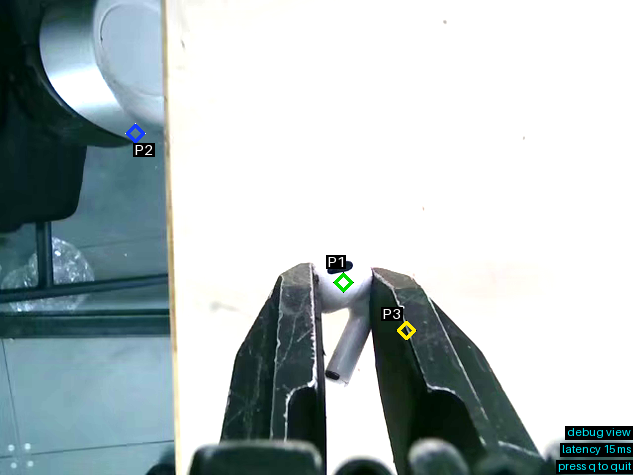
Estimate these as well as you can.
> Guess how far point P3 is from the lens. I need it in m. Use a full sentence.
The camera's distance to point P3 comes out to 0.070 m.
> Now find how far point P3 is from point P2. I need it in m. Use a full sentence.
The direct distance between point P2 and point P3 works out to 0.236 m.
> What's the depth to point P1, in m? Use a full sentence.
From the lens, point P1 is about 0.097 m away.
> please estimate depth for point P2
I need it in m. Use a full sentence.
From the viewpoint of this photo, point P2 is 0.245 m away.
